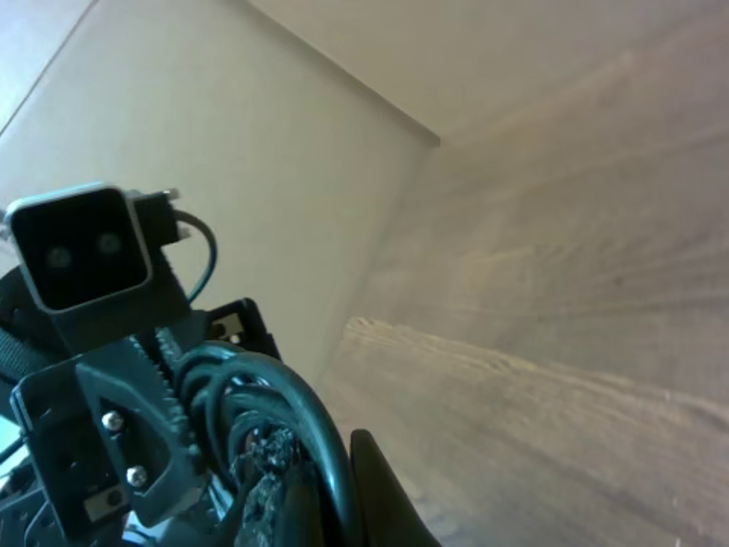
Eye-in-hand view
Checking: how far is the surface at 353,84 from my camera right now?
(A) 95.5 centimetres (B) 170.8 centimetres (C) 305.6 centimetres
(A)
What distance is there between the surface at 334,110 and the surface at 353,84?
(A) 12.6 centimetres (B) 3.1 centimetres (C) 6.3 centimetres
(C)
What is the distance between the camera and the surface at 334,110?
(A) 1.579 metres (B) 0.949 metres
(B)
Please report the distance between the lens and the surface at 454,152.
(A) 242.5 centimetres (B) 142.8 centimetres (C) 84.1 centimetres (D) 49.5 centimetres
(C)
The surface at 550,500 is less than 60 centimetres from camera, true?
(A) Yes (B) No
(A)
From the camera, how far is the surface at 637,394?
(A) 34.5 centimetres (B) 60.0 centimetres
(A)
